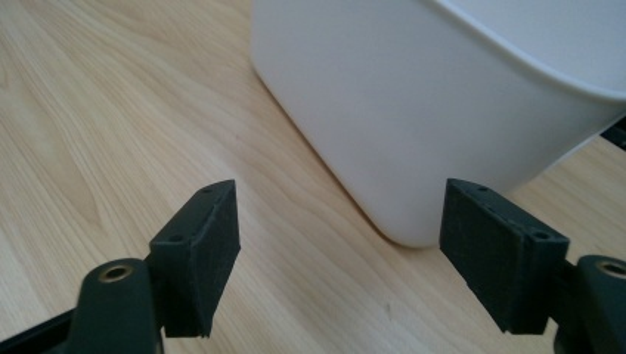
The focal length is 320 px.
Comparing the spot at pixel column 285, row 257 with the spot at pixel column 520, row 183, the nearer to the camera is the spot at pixel column 520, row 183.
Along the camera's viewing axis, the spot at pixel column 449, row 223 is 91 millimeters out.
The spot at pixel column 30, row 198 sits 190 millimeters from the camera.
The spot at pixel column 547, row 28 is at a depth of 240 millimeters.
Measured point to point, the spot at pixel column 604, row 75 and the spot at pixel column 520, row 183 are 141 millimeters apart.
